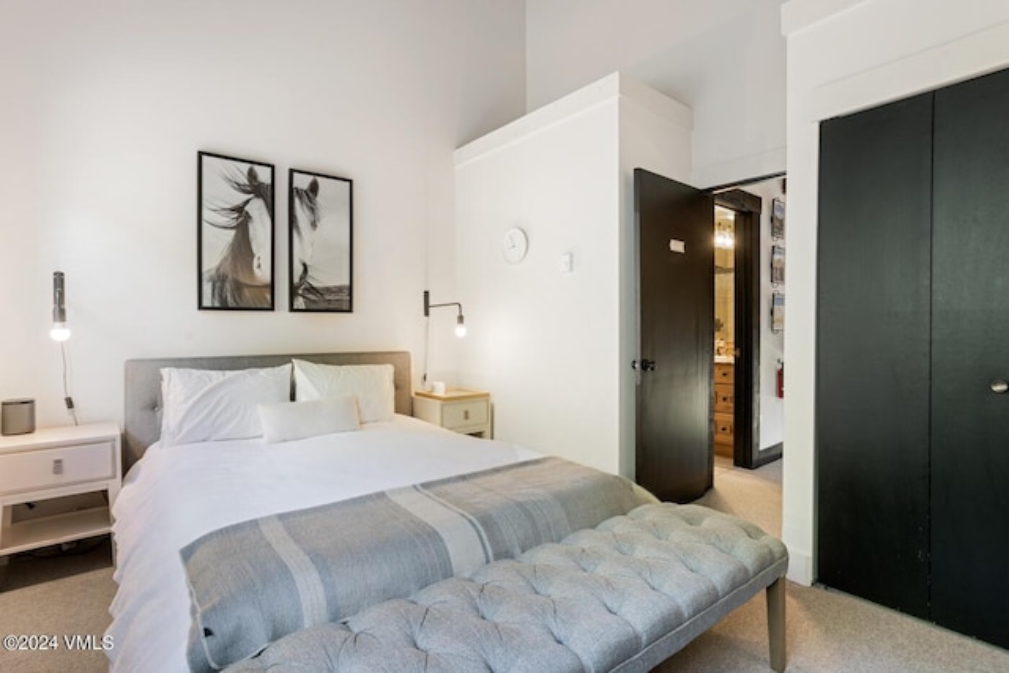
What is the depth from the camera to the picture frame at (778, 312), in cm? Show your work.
Opposite edges: (777, 291), (776, 333)
Actual size across the line of sight ≈ 37.1 cm
Apparent size = √((777 - 776)² + (333 - 291)²) = 42 px
Focal length ≈ 520 px
Distance = focal length · actual size / apparent size = 520 · 37.1 / 42 = 459.3 cm
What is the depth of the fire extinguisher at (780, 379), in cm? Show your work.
Opposite edges: (780, 361), (780, 398)
Actual size across the line of sight ≈ 33.2 cm
Apparent size = 398 - 361 = 37 px
Distance = focal length · actual size / apparent size = 520 · 33.2 / 37 = 466.6 cm
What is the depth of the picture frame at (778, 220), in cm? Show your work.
Opposite edges: (777, 198), (777, 238)
Actual size across the line of sight ≈ 36.2 cm
Apparent size = 238 - 198 = 40 px
Distance = focal length · actual size / apparent size = 520 · 36.2 / 40 = 470.6 cm
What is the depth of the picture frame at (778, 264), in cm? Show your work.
Opposite edges: (777, 245), (777, 284)
Actual size across the line of sight ≈ 34.3 cm
Apparent size = 284 - 245 = 39 px
Distance = focal length · actual size / apparent size = 520 · 34.3 / 39 = 457.3 cm
